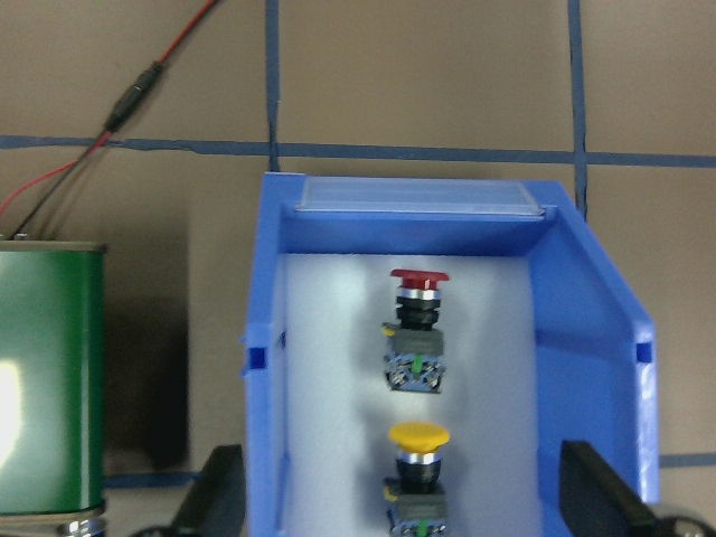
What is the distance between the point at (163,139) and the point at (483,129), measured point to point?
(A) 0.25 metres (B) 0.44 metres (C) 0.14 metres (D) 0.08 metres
(A) 0.25 metres
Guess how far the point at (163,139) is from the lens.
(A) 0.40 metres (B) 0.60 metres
(A) 0.40 metres
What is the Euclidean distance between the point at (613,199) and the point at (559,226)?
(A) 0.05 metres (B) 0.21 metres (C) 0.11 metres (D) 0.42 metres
(C) 0.11 metres
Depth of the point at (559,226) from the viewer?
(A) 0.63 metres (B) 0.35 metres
(B) 0.35 metres
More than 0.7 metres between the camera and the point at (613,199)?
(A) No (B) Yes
(A) No
